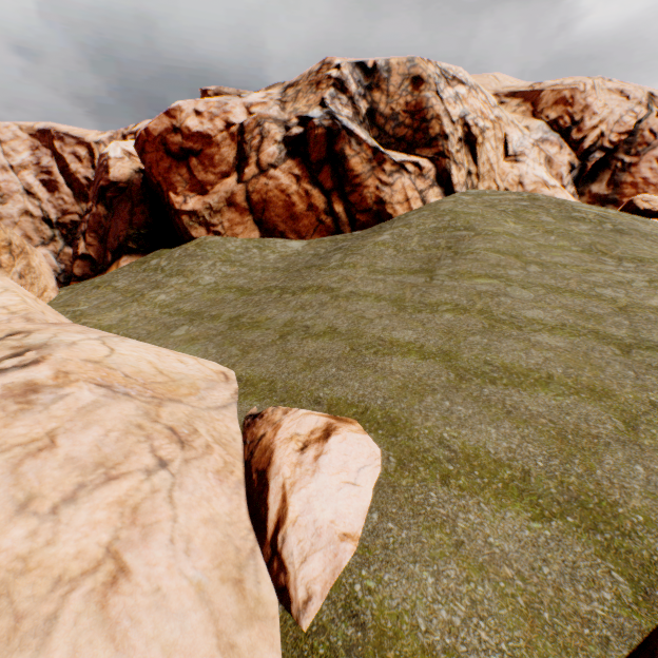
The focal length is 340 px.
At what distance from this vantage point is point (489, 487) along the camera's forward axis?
5.32m

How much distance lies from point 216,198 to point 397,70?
1760cm

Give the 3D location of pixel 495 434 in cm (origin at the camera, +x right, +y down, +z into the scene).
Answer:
(305, 194, 625)

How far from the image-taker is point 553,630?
12.3ft

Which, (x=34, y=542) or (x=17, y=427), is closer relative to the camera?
(x=34, y=542)

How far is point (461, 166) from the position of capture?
27546mm

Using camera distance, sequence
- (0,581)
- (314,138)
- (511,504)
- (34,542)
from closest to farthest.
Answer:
1. (0,581)
2. (34,542)
3. (511,504)
4. (314,138)

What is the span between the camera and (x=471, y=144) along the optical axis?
28772mm

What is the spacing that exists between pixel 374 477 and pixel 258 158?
26240mm

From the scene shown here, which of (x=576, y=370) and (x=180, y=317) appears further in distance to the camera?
(x=180, y=317)

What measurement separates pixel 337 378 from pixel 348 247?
14.1m

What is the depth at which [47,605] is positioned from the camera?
11.5 ft

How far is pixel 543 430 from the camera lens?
20.4 ft

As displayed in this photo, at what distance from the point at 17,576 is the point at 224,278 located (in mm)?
18563

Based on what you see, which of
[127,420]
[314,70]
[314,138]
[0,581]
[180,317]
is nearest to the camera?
[0,581]

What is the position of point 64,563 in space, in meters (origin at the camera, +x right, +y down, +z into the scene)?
(-3.03, 2.69, 3.86)

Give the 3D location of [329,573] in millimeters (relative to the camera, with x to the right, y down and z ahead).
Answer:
(3, 3113, 4335)

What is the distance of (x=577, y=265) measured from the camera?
46.9ft

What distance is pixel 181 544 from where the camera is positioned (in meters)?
4.50

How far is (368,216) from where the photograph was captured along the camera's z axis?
26.2m

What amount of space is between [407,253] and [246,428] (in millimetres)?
13303

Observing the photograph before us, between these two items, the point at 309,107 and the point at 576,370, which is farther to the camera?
the point at 309,107

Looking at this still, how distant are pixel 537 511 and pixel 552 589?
104cm
